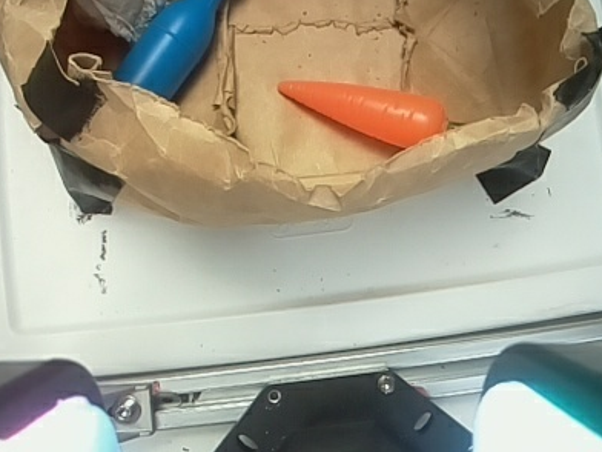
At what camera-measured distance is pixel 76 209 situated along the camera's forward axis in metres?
0.285

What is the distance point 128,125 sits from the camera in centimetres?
16.5

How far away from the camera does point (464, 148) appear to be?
0.566 ft

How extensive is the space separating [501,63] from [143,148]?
0.733ft

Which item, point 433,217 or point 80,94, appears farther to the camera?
point 433,217

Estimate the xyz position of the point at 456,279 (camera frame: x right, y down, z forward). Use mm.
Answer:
(88, 30, 289)

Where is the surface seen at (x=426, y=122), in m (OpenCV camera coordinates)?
(0.066, -0.054, 0.267)

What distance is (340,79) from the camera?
11.75 inches

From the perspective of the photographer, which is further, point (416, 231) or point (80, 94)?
point (416, 231)

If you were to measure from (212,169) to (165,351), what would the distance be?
6.19 inches

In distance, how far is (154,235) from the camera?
0.285 metres

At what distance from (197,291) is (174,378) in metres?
0.050

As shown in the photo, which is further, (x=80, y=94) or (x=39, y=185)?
(x=39, y=185)

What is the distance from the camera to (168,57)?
0.879 feet

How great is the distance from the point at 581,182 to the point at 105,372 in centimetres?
29.4

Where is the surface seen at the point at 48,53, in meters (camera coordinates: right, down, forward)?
(-0.087, -0.060, 0.167)

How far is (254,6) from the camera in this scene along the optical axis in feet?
0.980

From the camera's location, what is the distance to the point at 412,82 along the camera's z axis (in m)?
0.293

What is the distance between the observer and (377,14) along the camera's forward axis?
30.1cm

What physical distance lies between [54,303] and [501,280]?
0.255 metres

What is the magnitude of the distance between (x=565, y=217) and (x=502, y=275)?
0.051 meters
